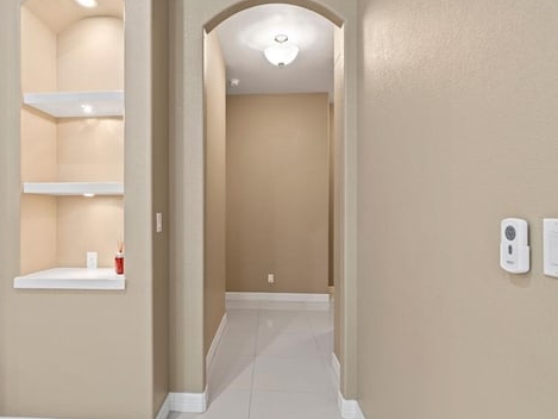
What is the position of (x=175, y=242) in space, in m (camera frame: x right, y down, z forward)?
(-0.68, 0.21, 2.25)

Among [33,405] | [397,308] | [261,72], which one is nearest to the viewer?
[397,308]

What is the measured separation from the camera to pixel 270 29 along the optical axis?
3345 mm

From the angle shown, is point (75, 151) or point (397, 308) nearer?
point (397, 308)

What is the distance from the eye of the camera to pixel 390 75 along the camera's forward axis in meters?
1.68

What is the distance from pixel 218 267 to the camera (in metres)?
3.53

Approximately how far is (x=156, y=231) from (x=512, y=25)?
176 cm

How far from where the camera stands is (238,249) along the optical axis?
5141 millimetres

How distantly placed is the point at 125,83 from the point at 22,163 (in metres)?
0.74

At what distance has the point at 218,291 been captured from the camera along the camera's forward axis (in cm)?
364

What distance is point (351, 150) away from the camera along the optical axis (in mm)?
2264

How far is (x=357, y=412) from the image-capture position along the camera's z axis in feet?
7.17

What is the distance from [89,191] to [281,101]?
3.70 m

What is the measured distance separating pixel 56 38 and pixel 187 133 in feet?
3.64

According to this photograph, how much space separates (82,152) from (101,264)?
753 mm

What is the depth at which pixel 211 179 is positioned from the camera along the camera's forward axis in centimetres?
303

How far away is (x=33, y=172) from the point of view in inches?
78.6

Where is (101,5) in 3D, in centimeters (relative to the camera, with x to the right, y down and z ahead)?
(-111, -127, 212)

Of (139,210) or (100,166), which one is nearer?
(139,210)

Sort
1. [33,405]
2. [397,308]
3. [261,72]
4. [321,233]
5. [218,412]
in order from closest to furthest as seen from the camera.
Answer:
[397,308]
[33,405]
[218,412]
[261,72]
[321,233]

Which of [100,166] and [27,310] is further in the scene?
[100,166]

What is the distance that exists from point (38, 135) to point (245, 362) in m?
2.33

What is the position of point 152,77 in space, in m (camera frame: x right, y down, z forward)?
(-0.71, -0.73, 1.92)
